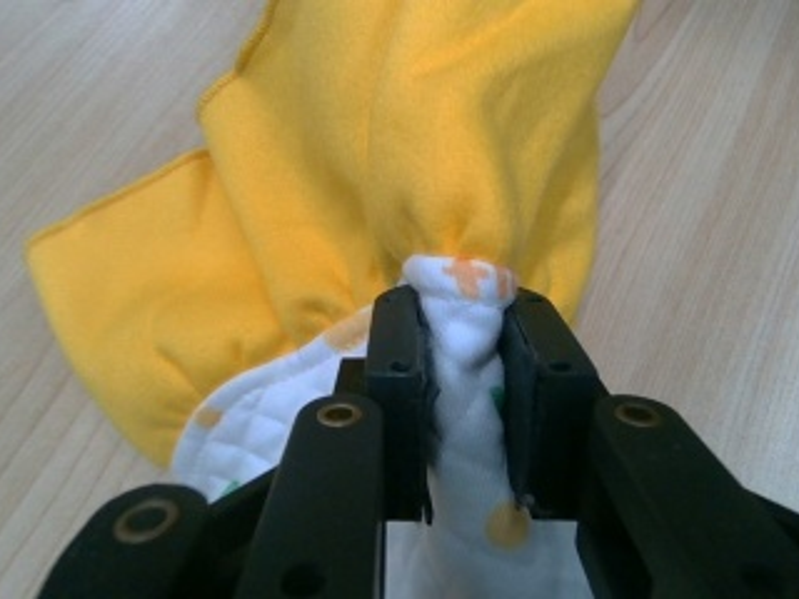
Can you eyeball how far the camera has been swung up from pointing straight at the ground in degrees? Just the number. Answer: 16
